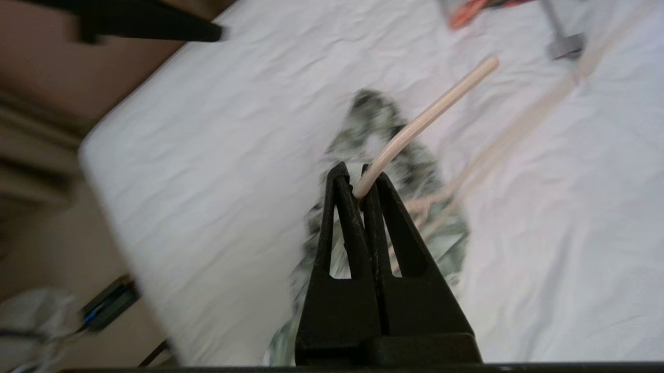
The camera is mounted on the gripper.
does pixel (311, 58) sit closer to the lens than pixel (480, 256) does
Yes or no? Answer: no
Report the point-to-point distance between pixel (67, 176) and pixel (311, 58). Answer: roughly 58.2 inches
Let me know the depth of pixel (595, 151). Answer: I'd estimate 20.1 inches.
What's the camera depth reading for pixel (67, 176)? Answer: I'd estimate 60.4 inches.
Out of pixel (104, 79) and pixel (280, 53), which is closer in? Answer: I'd say pixel (280, 53).
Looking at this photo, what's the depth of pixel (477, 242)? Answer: Depth: 20.0 inches.
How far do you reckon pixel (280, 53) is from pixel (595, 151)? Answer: Straight line: 23.4 inches.
